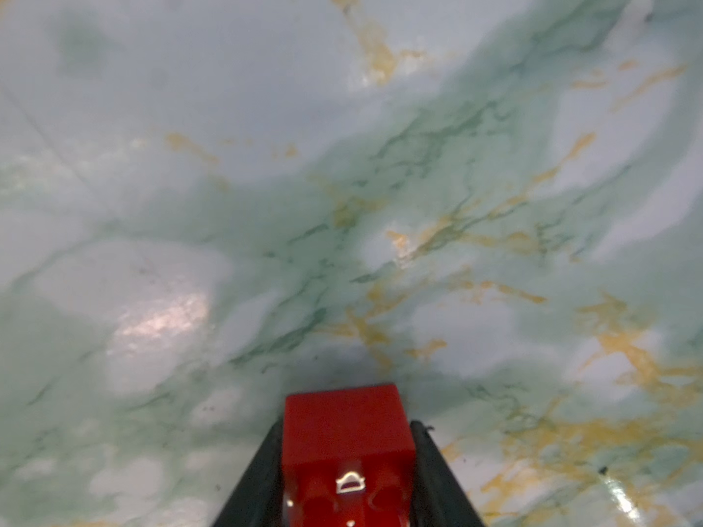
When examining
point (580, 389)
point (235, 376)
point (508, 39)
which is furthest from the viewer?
point (580, 389)

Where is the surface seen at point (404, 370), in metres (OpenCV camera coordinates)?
(0.015, 0.028, 0.092)

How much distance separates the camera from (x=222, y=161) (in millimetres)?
63

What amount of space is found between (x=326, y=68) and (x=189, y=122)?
0.027 meters

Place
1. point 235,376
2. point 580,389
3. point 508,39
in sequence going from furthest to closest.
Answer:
point 580,389 → point 235,376 → point 508,39

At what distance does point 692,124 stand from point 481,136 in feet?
0.164

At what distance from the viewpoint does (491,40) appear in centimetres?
6.2

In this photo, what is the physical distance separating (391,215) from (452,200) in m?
0.014

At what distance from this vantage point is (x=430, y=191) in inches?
2.86

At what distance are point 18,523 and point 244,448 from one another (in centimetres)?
6.9

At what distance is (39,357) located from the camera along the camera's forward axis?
7.4 centimetres

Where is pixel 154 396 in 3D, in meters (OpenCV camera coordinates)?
(-0.050, 0.032, 0.083)

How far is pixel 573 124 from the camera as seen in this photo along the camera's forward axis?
7.1 cm

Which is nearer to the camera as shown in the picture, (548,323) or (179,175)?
(179,175)

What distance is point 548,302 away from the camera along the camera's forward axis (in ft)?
0.296

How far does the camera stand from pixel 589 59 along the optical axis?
0.066 m

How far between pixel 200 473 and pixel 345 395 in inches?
1.97

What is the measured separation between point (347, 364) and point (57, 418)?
7.5 cm

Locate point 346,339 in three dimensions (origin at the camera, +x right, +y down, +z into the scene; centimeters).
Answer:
(-0.1, 1.8, 8.5)

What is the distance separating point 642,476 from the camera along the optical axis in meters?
0.134

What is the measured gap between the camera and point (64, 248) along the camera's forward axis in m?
0.065

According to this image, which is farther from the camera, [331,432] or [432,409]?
[432,409]

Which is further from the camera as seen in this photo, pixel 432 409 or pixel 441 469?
pixel 432 409
